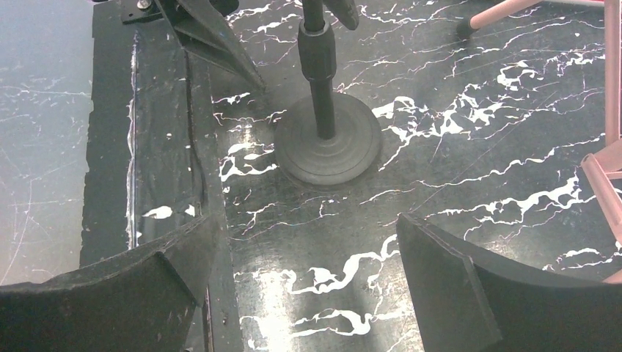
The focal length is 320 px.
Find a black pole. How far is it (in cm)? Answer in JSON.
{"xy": [316, 39], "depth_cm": 19.3}
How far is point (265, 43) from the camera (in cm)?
38.9
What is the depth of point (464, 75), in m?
0.343
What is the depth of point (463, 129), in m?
0.320
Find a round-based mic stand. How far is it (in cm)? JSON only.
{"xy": [329, 133], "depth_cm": 30.3}
